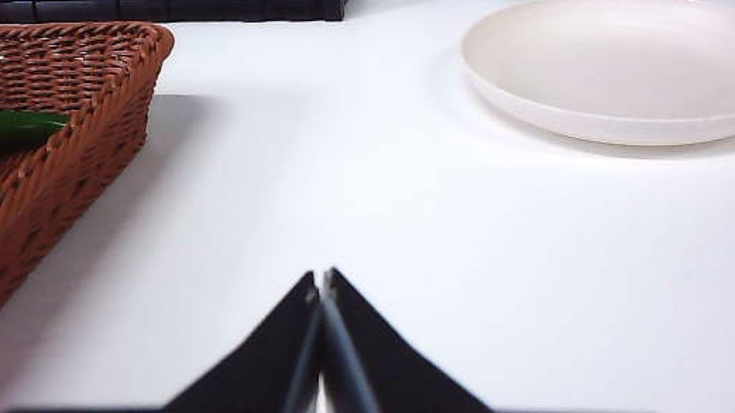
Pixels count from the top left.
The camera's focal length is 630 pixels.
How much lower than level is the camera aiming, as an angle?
37 degrees
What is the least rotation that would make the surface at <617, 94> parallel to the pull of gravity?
89 degrees
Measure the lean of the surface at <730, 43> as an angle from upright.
53 degrees
